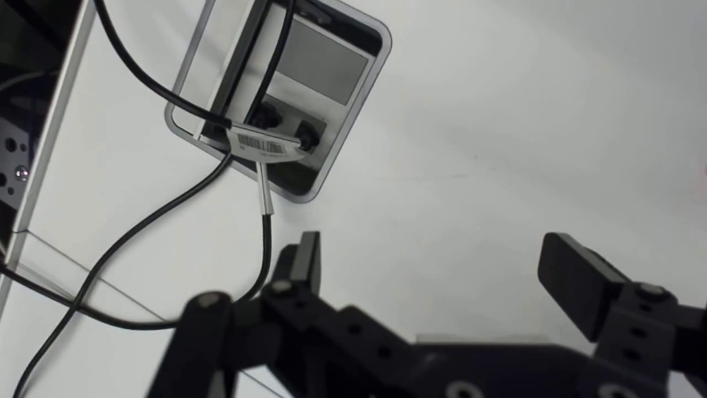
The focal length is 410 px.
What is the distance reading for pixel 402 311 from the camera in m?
0.35

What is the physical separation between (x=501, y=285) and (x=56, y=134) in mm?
434

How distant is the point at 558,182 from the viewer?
0.31 m

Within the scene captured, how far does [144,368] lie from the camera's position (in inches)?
16.29

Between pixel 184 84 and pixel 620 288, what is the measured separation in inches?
13.88

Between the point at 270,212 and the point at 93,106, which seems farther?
the point at 93,106

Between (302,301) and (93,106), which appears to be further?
(93,106)

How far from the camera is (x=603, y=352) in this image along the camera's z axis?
8.5cm

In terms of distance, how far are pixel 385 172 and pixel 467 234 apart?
8.3cm

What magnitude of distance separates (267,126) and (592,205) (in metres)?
0.26

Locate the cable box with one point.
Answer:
[320,67]

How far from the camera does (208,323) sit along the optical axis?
0.326ft

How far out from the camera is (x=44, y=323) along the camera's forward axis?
43.3cm

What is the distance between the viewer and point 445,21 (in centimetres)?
30.4

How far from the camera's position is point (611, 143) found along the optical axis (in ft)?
0.97

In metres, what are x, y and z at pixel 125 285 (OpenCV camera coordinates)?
(-0.228, 0.085, 0.404)

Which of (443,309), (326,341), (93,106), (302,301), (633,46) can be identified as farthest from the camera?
(93,106)

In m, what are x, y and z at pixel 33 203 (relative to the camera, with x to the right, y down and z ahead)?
(-0.325, 0.003, 0.412)
